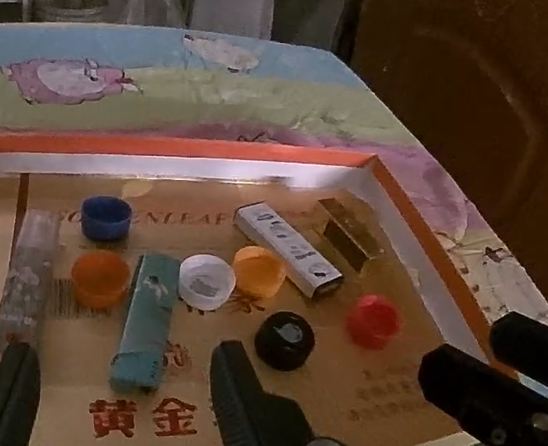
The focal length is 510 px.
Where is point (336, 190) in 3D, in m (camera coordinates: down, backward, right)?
(-0.025, -0.392, 0.049)

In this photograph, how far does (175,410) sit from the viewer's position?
0.215 meters

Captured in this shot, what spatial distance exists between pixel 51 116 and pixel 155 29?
0.263 meters

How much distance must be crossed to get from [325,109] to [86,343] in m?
0.374

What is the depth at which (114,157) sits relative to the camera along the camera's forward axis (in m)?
0.321

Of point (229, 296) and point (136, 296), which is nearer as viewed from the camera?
point (136, 296)

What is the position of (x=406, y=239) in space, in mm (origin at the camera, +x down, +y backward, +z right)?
(12, -353, 95)

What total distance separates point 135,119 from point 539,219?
579mm

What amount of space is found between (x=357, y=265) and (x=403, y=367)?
72 millimetres

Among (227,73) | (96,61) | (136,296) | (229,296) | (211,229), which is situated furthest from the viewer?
(227,73)

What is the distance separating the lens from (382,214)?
376 millimetres

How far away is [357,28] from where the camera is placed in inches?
47.88

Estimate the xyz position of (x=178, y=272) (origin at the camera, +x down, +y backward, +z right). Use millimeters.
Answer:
(26, -262, -50)

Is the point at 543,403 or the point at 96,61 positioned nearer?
the point at 543,403

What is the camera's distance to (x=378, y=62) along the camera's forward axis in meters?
1.109

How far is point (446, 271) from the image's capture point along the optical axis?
31.7cm

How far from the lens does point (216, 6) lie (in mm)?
1415

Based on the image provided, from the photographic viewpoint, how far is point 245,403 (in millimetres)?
96

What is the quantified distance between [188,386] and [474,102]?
0.757 metres

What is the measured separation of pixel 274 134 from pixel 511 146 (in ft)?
1.560

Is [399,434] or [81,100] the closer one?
[399,434]

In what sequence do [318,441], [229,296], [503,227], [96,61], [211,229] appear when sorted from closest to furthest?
[318,441] < [229,296] < [211,229] < [96,61] < [503,227]

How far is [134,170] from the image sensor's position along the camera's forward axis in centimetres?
33.1
